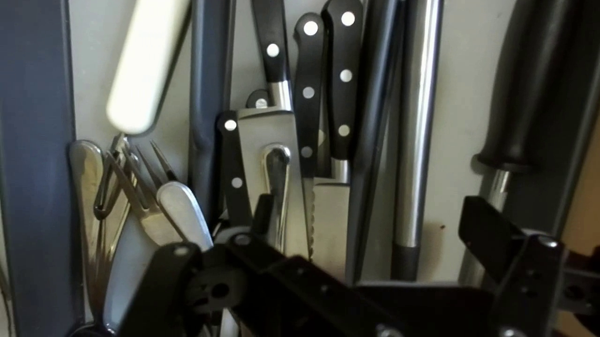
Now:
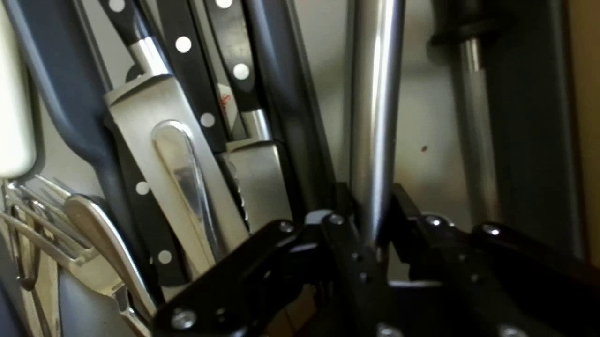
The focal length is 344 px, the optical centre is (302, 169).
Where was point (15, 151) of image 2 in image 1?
[142, 117]
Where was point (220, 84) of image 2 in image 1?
[321, 130]
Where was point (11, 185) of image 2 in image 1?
[125, 138]
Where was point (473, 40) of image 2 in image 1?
[507, 172]
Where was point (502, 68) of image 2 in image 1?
[520, 198]
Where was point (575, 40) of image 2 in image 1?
[575, 207]
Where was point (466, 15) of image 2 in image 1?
[509, 155]
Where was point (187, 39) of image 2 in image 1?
[312, 90]
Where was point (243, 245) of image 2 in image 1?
on the gripper
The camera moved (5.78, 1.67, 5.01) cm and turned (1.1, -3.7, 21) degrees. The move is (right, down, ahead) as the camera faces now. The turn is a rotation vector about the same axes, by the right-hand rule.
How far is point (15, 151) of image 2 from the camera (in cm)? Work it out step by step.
In image 1: (142, 117)
Lens distortion: small
Without the rotation = (142, 117) rotated by (-1.1, 3.7, -21) degrees = (161, 180)
Parallax in x = 161 − 15 = 146 px
Pixels from centre = 161 − 302 = -141 px
Depth = (focal length × move right − pixels from centre × move ahead) / parallax = (344 × 5.78 − (-141) × 5.01) / 146 = (1988.32 − (-706.41)) / 146 = 2694.73 / 146 = 18.5 cm
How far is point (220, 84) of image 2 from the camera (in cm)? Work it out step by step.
In image 1: (321, 130)
Lens distortion: small
Without the rotation = (321, 130) rotated by (-1.1, 3.7, -21) degrees = (329, 128)
Parallax in x = 329 − 220 = 109 px
Pixels from centre = 329 − 302 = 27 px
Depth = (focal length × move right − pixels from centre × move ahead) / parallax = (344 × 5.78 − 27 × 5.01) / 109 = (1988.32 − 135.27) / 109 = 1853.05 / 109 = 17.0 cm
